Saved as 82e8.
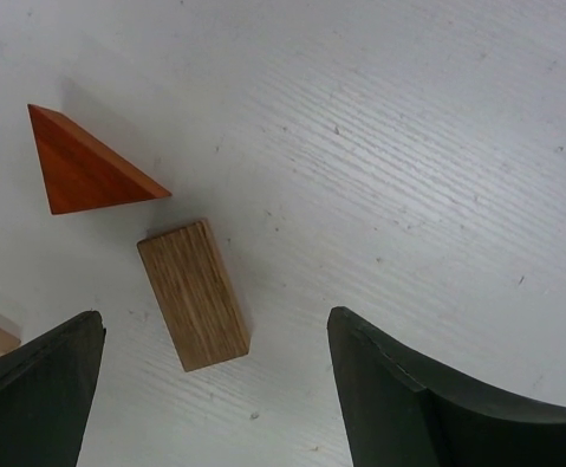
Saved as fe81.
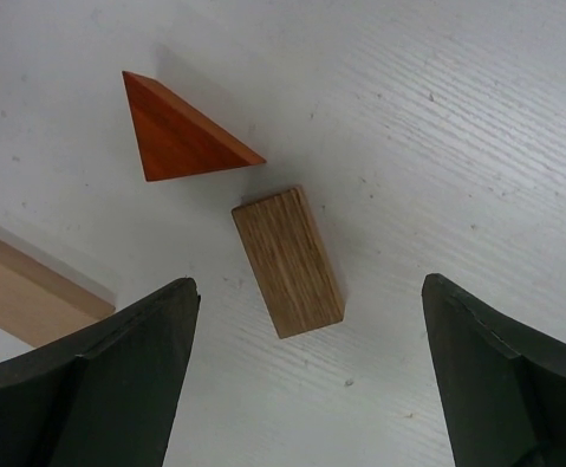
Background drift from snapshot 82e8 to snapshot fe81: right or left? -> right
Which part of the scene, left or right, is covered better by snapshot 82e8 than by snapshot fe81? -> right
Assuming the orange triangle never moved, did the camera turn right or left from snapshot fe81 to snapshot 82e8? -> right
